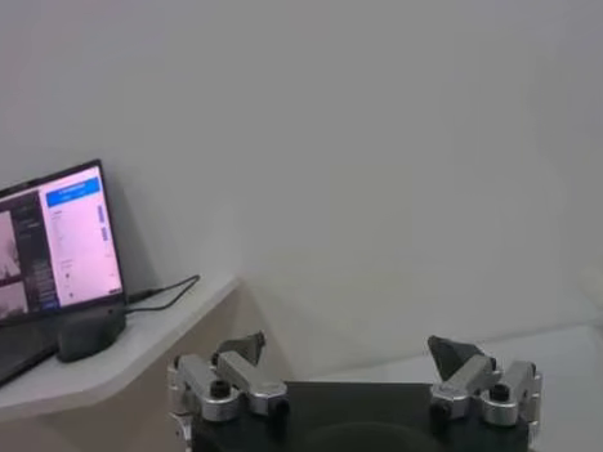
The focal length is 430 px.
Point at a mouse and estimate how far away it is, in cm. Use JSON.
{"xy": [88, 335], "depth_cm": 49.0}
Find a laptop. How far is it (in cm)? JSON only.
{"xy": [30, 237], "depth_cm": 74.0}
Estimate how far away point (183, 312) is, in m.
0.562
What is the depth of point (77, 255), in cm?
71.5
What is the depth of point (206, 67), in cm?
66.0
